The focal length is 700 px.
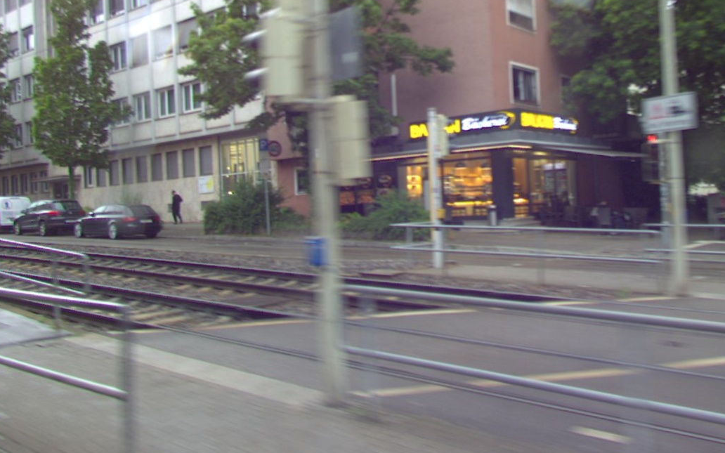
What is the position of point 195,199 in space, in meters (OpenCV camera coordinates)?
(-8.47, -1.39, 36.62)

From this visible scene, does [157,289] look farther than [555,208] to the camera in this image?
No

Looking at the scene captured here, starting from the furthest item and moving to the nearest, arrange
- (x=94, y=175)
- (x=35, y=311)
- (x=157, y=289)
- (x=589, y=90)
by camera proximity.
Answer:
1. (x=94, y=175)
2. (x=589, y=90)
3. (x=157, y=289)
4. (x=35, y=311)

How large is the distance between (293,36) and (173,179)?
3467 cm

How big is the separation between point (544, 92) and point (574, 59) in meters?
3.27

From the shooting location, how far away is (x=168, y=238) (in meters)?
29.6

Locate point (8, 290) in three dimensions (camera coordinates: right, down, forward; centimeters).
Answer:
(-692, 120, 1440)

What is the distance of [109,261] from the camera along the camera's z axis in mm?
18974

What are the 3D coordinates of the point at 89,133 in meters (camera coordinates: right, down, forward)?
(-13.81, -4.63, 36.53)

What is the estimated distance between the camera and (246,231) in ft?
87.9

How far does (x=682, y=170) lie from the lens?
2715 cm

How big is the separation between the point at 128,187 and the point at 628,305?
118 feet

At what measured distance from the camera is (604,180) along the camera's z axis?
3069cm

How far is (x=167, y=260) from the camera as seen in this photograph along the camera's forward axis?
18.4 metres

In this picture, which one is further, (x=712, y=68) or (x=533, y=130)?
(x=712, y=68)

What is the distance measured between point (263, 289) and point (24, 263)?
31.7 feet

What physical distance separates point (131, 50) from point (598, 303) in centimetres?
3571

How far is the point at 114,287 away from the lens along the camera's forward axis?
45.8 ft

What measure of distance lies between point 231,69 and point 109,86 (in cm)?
1758

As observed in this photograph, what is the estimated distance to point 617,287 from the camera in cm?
1065

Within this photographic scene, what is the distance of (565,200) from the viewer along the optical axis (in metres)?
28.0

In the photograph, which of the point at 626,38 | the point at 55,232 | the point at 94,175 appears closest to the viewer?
the point at 626,38

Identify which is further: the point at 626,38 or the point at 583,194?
the point at 583,194
